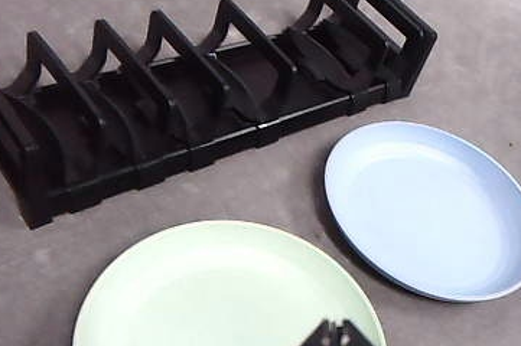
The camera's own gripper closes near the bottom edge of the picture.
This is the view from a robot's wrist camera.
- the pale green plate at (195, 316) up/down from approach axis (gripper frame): down by 15.3 centimetres
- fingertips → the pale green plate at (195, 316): 33.1 centimetres
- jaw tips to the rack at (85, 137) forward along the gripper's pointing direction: 36.2 centimetres
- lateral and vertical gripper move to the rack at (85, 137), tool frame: left by 18.6 centimetres, down by 4.9 centimetres
